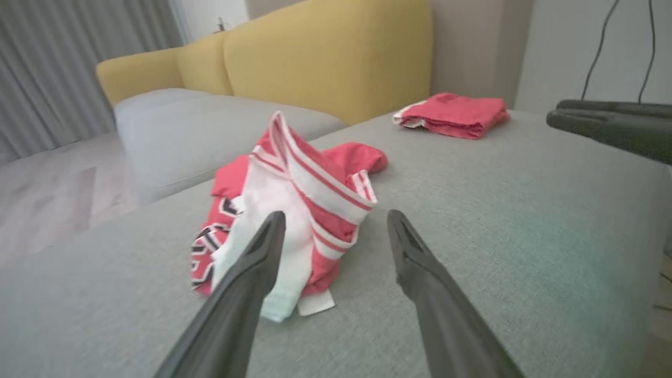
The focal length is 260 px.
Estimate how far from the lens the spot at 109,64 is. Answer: 206.4 cm.
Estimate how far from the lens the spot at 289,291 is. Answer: 17.3 cm.
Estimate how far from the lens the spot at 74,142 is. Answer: 258.2 cm.
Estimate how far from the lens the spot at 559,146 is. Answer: 36.8 cm.
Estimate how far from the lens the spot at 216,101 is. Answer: 121.7 cm.
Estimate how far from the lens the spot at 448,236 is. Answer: 23.1 cm.
